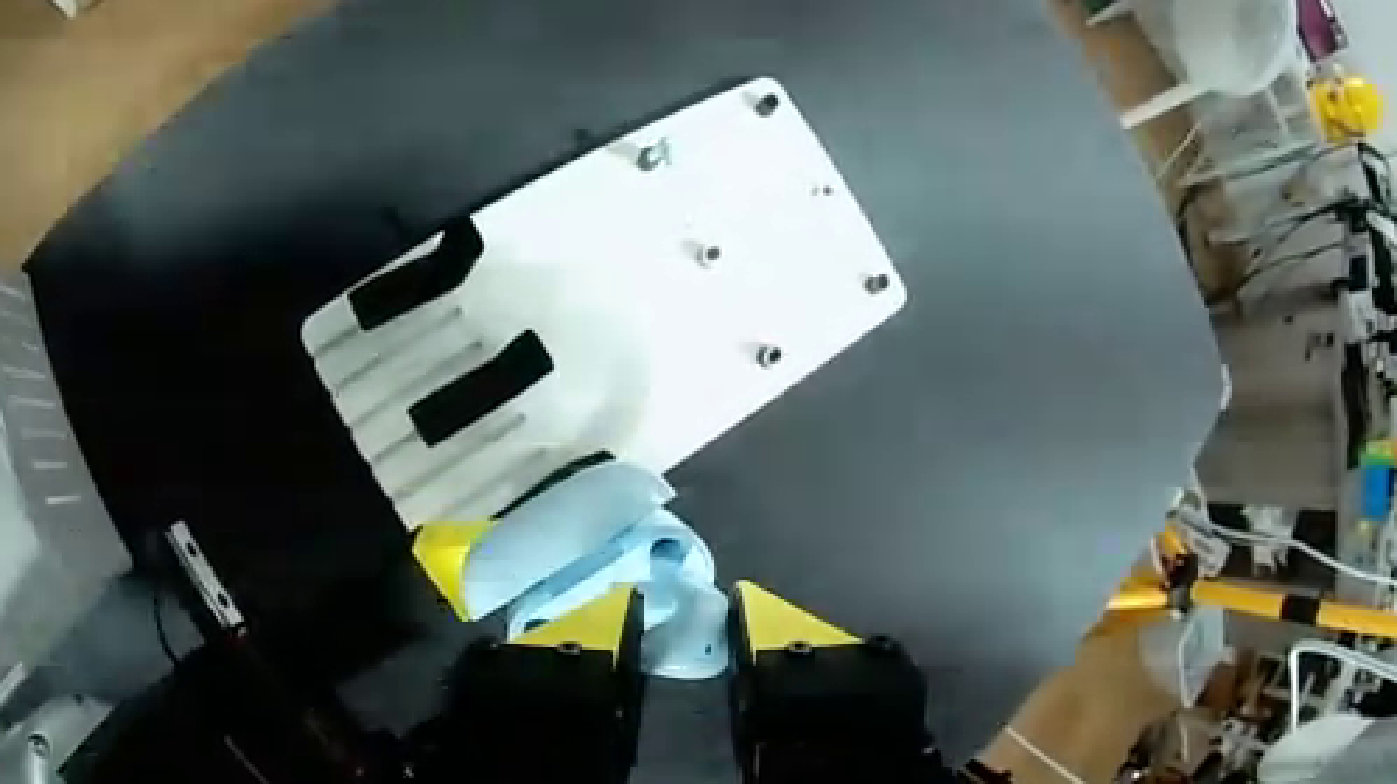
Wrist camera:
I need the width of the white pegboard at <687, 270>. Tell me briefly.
Somewhere near 15.9 centimetres.
